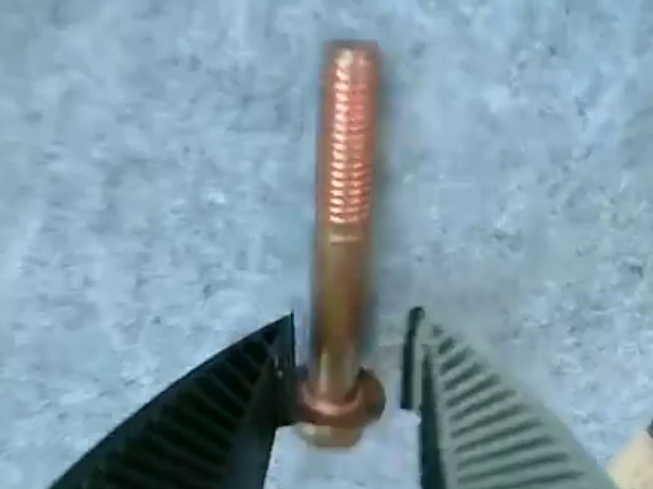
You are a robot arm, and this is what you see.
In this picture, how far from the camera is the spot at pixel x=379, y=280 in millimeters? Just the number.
128
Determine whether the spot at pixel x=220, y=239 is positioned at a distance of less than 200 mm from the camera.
Yep
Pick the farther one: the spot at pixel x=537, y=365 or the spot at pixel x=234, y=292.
spot at pixel x=537, y=365
